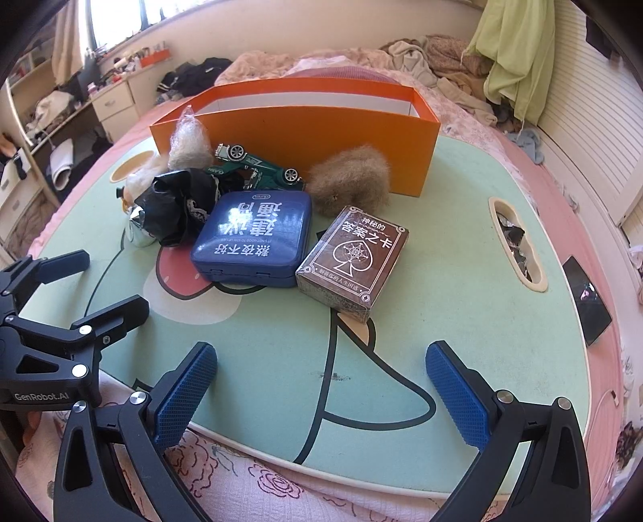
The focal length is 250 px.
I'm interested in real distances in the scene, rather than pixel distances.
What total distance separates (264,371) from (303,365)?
20 mm

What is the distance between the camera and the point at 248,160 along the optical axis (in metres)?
0.159

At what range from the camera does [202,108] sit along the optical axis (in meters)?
0.221

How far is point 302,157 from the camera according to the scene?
6.92 inches

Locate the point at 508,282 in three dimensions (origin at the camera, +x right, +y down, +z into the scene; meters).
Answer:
(0.133, 0.008, 0.143)

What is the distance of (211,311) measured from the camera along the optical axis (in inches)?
5.26

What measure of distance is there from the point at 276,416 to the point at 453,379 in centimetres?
8.0

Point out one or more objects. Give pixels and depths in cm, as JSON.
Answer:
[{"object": "orange box", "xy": [297, 137], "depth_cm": 16.2}]

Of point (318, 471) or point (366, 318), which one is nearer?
point (318, 471)

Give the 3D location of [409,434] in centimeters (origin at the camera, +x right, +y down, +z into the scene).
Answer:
(4.0, 7.7, 9.4)

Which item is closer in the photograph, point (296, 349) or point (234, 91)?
point (296, 349)

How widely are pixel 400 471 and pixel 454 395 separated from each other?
0.046 m

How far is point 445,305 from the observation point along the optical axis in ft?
0.445

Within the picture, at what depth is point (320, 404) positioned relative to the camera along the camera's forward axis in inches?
4.13

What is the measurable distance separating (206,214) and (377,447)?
0.171 metres

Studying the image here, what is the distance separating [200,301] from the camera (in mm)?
137

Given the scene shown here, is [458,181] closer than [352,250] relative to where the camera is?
No

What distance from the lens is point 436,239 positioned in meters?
0.165
